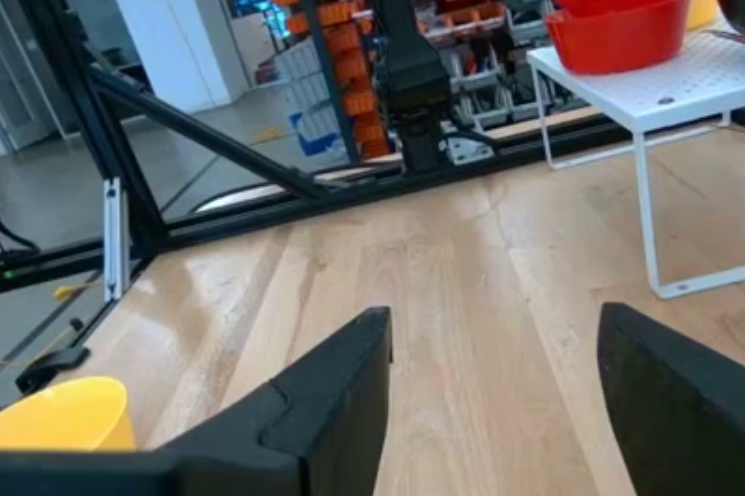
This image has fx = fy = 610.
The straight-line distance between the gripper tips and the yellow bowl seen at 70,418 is 42 centimeters.
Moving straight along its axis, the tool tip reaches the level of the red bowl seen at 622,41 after 39 centimeters.
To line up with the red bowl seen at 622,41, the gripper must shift right.
